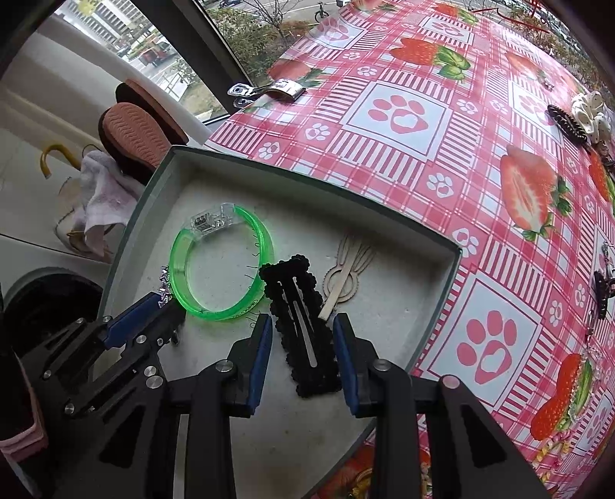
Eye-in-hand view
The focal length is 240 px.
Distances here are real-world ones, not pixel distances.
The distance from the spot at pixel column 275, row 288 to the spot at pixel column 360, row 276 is 4.9 cm.
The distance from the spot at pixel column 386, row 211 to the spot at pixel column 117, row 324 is 17.6 cm.
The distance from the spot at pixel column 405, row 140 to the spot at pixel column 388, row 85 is 7.0 cm.
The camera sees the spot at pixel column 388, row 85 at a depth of 15.4 cm.
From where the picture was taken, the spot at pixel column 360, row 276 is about 13.1 cm away.
